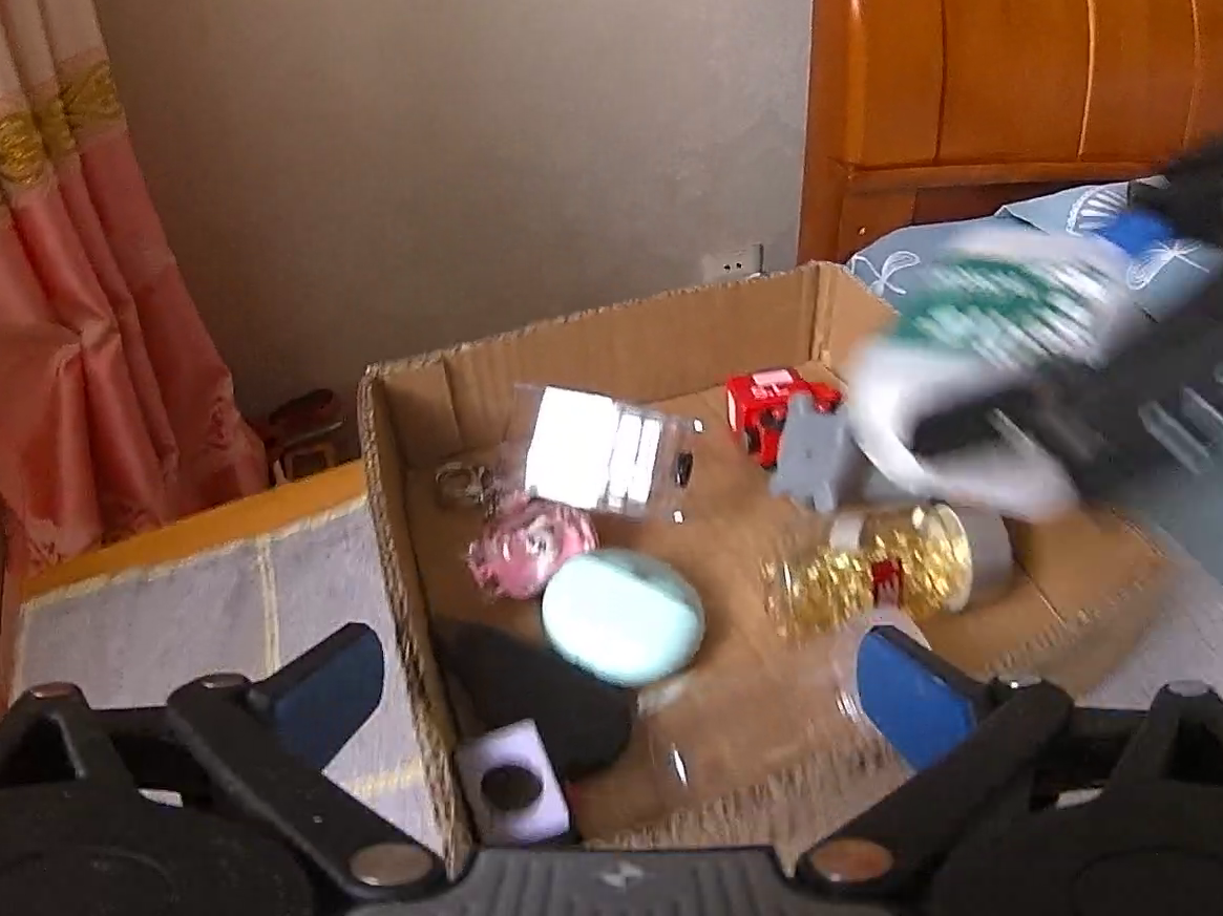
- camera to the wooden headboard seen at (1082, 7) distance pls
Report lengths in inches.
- Depth: 28.3 in.
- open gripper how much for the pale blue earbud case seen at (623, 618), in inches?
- Just about 2.4 in.
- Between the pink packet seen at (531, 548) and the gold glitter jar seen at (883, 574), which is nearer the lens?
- The gold glitter jar sits closer.
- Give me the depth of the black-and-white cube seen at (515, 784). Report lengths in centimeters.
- Around 20.2 cm.
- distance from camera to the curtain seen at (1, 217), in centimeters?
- Depth: 38.7 cm.
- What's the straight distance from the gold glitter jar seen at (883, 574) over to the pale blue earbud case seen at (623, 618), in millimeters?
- About 93 mm, straight-line.
